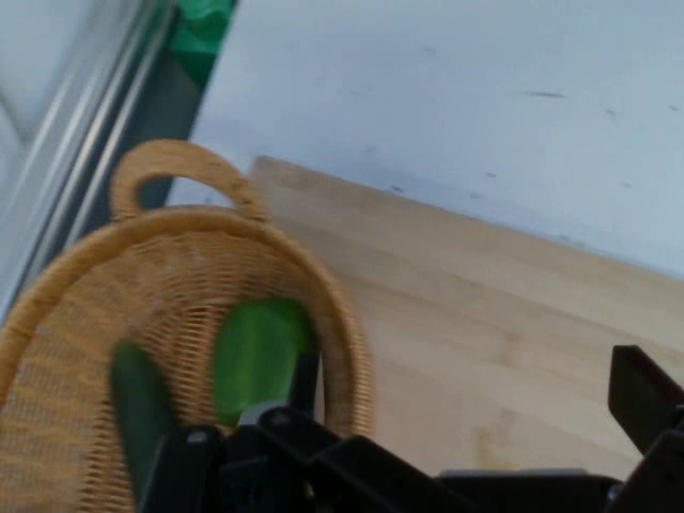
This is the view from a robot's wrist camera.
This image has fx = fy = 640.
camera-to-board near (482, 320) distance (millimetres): 430
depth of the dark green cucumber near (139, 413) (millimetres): 425
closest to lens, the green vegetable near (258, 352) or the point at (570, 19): green vegetable near (258, 352)
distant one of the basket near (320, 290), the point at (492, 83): point at (492, 83)
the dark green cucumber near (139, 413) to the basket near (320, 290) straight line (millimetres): 144
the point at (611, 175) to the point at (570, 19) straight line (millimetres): 140
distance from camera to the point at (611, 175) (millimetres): 448
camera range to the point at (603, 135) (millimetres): 461
